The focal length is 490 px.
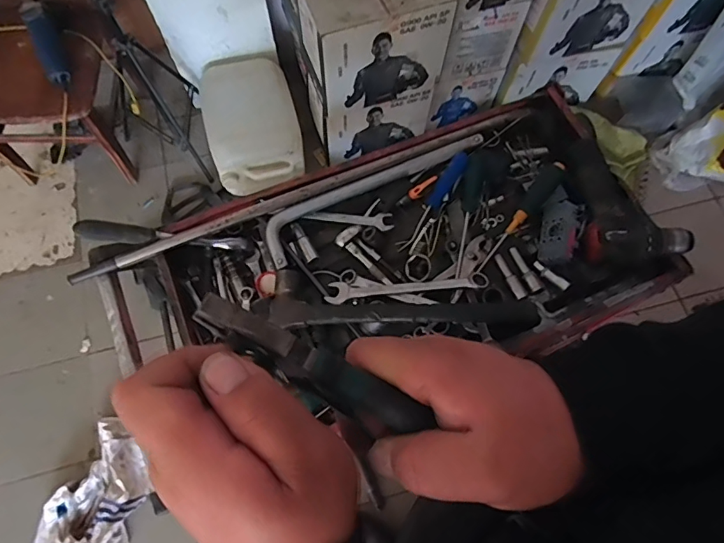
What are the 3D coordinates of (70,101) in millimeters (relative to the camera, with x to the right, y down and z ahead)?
(-762, -446, 1282)

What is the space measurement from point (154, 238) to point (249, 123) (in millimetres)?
873

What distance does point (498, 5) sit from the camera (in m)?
1.293

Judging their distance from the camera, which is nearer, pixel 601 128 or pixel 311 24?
pixel 311 24

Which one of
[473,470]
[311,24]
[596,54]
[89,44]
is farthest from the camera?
[596,54]

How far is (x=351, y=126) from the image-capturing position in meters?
1.517

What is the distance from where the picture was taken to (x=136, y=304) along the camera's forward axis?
51.06 inches

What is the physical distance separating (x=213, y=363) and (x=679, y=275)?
71.8 centimetres

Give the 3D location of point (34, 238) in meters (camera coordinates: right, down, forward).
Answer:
(-1.051, -0.107, 1.572)

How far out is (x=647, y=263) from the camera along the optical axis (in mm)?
700

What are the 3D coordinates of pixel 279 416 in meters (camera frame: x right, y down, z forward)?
(-0.036, 0.063, 0.213)

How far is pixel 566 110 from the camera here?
81.0cm

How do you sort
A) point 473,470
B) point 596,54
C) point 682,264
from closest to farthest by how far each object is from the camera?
point 473,470 < point 682,264 < point 596,54

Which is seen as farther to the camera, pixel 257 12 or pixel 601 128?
pixel 601 128

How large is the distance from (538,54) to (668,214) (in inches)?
27.39

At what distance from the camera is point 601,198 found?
2.421 feet

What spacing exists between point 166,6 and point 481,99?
1010 millimetres

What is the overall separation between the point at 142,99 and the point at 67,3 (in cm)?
33.2

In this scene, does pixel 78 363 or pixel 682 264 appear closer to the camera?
pixel 682 264

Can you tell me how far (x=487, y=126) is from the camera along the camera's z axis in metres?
0.806

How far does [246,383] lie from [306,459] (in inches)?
1.65

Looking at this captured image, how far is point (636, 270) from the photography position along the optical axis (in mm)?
704

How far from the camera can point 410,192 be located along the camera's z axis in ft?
2.593
